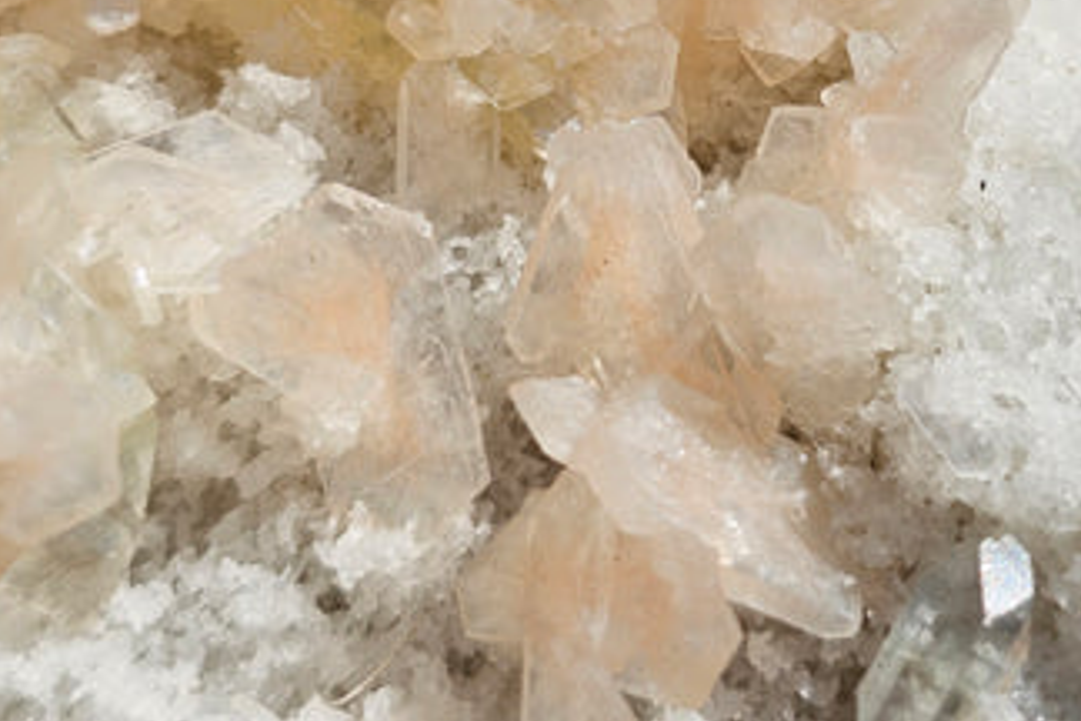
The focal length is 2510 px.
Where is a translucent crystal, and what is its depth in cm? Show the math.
Location: (698, 489)
Endpoints: (522, 382), (859, 609)
Apparent size = √((859 - 522)² + (609 - 382)²) = 406 px
Physical size ≈ 1.5 cm
Depth = focal length × physical size / apparent size = 2510 × 1.5 / 406 = 9.3 cm
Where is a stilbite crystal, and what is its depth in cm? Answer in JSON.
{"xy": [939, 679], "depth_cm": 9.3}
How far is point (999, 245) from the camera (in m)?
0.101
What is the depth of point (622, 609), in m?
0.090
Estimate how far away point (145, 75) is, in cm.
10.6
